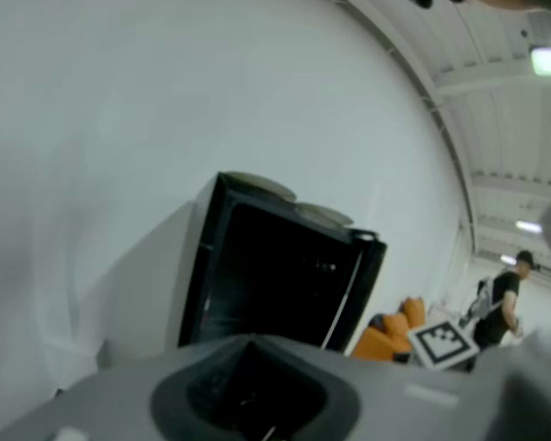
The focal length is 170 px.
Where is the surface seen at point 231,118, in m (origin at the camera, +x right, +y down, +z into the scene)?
(-0.145, -0.367, 0.576)

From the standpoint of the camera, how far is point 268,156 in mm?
656

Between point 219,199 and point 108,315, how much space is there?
2.172ft

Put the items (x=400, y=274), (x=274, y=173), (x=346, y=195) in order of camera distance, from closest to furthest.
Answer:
(x=274, y=173) → (x=346, y=195) → (x=400, y=274)

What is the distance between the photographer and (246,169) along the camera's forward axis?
2.036 ft

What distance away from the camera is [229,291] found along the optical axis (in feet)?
1.776

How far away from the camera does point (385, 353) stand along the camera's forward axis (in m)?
0.912

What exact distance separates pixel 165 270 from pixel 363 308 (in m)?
0.616

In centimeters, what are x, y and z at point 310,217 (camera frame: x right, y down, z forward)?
(6.6, -0.6, 32.9)

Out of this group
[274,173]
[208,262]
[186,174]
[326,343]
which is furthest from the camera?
[274,173]

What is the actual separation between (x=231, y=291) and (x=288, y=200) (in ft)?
1.324

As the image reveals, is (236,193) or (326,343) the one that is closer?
(236,193)

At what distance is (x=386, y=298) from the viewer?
1210 millimetres

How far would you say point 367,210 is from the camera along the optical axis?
96.3 cm

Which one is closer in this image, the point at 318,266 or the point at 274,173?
the point at 318,266

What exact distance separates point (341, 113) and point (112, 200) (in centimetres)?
104.3

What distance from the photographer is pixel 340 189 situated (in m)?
0.845

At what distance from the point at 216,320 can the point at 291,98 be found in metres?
0.920

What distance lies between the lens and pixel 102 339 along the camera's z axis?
37.3 centimetres

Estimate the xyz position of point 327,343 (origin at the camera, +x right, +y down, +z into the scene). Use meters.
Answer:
(0.152, 0.320, 0.393)

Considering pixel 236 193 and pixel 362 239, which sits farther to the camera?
pixel 362 239

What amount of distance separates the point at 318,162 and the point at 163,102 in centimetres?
63.8

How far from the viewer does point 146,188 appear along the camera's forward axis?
46.8 cm
